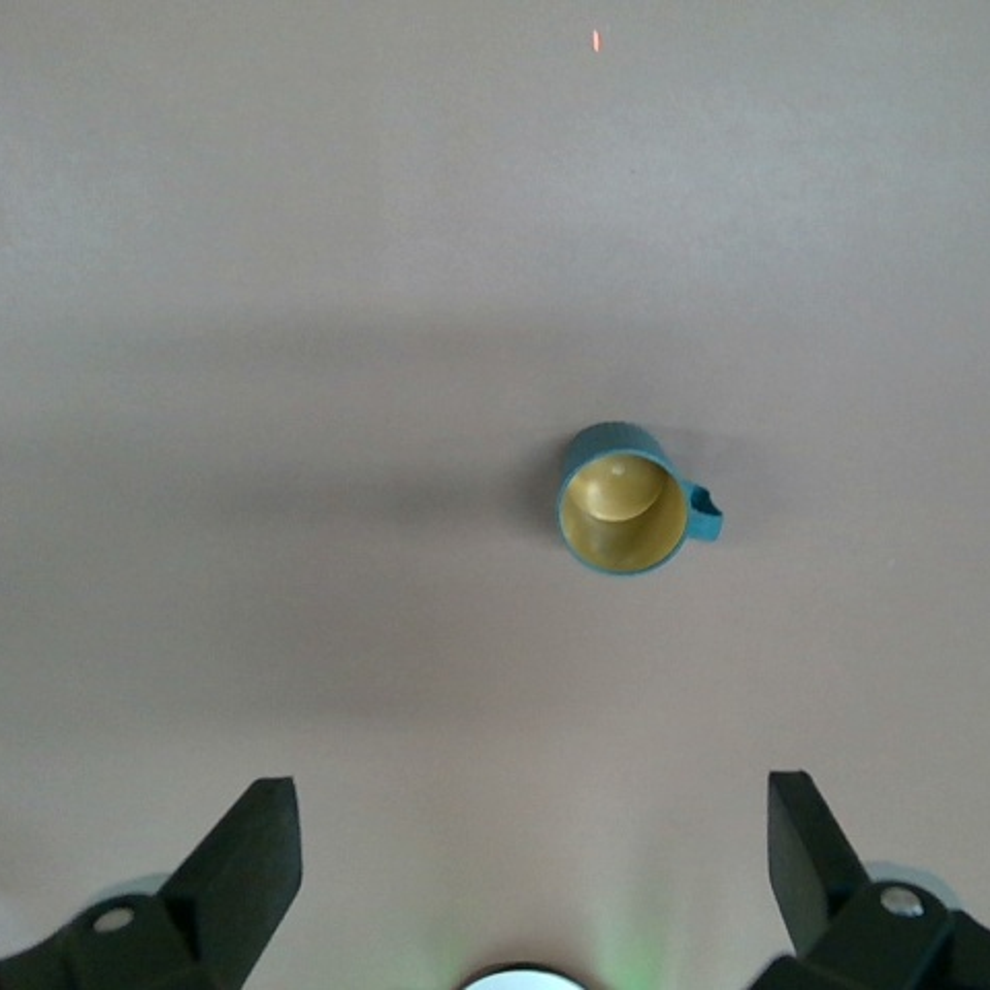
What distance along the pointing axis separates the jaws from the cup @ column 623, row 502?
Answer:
about 41.3 centimeters
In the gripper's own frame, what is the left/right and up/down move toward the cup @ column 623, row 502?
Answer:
4.1 centimeters right and 0.9 centimeters up
